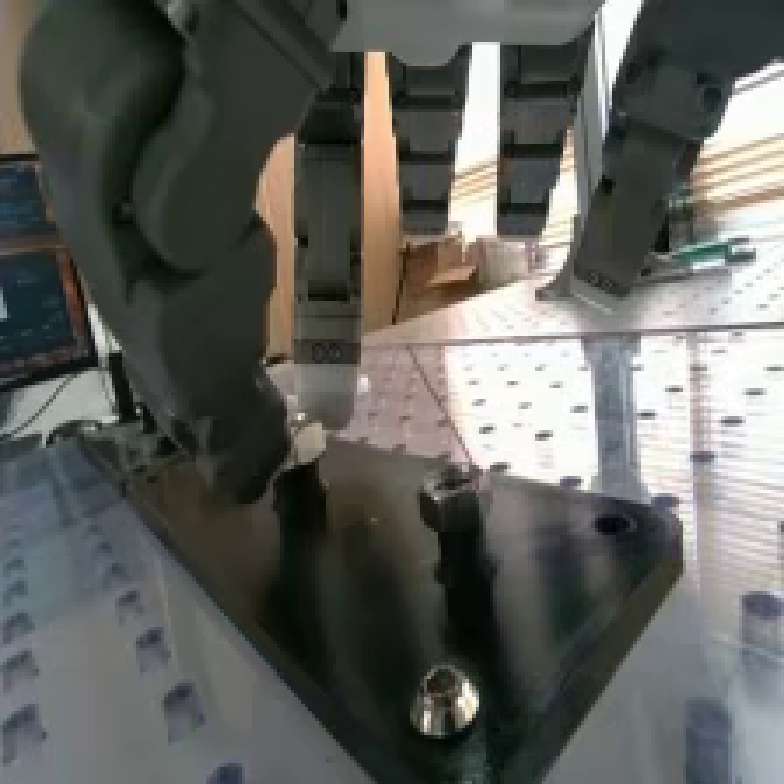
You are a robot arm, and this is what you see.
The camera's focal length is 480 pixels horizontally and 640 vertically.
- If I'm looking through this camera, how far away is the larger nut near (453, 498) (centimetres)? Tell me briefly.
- Depth: 8.5 cm.
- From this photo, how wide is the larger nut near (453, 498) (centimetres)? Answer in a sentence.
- My estimate is 1.2 cm.
